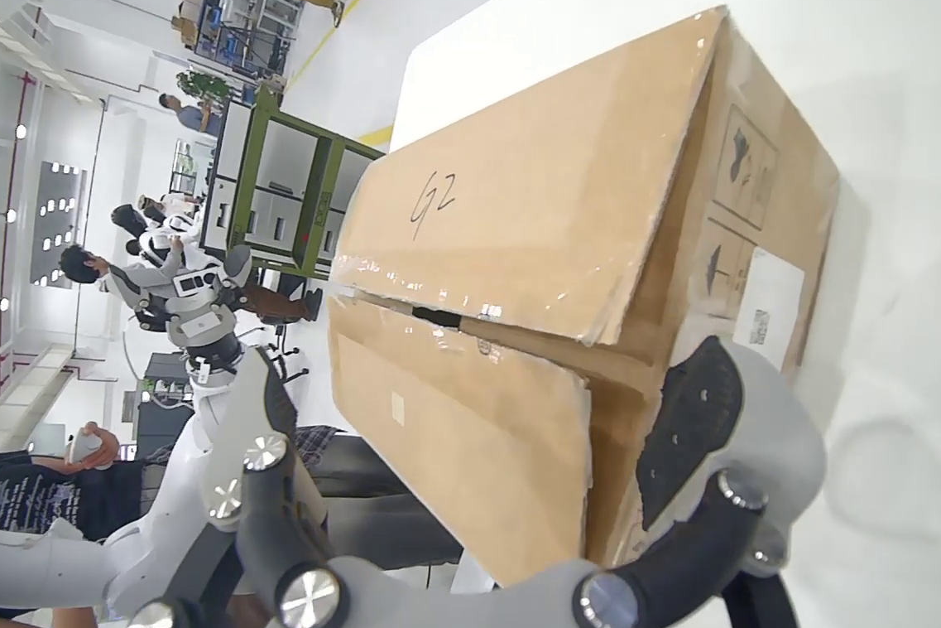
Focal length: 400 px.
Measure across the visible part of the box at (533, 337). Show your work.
True size ≈ 32.3 cm
Endpoints: (376, 449), (816, 139)
Apparent size = √((816 − 376)² + (449 − 139)²) = 538 px
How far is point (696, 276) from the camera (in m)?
0.13
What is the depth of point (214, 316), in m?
0.48
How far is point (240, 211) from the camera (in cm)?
166.1
